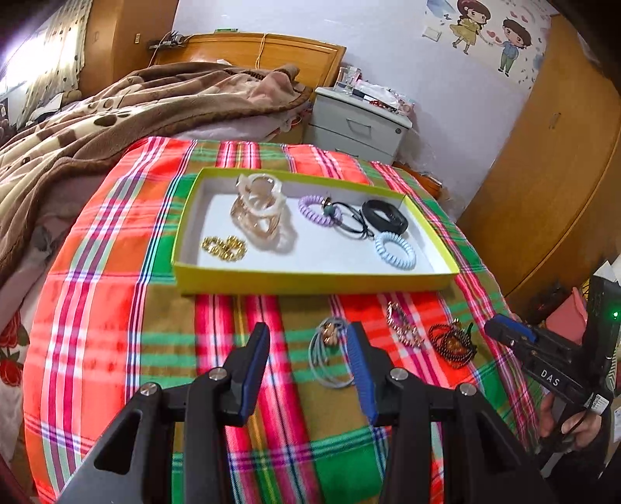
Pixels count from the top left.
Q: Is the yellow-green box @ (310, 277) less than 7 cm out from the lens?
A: No
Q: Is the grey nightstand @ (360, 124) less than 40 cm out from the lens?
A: No
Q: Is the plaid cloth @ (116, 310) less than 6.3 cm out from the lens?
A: No
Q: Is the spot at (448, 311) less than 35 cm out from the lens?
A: Yes
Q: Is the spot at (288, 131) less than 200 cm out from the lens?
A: Yes
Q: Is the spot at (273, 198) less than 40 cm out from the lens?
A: Yes
